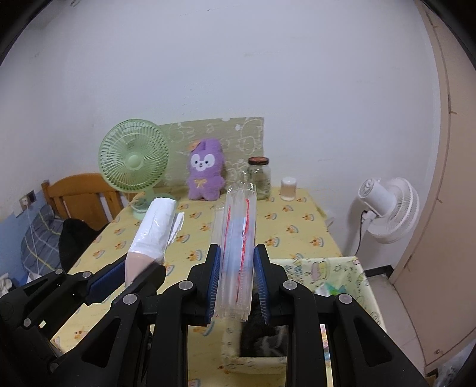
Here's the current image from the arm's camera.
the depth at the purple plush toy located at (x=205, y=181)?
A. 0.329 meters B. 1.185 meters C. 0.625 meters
C

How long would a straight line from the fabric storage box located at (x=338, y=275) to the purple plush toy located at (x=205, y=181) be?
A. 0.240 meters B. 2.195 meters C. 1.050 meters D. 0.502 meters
D

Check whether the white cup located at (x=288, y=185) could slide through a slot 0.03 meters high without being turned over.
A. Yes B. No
B

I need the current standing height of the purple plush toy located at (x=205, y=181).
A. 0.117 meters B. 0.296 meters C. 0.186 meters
C

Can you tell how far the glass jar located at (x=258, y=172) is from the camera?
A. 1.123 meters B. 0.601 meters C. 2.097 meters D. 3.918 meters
B

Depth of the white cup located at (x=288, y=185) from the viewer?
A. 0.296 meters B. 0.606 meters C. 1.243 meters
B

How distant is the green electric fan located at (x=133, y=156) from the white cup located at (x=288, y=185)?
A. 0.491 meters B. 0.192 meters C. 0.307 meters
A

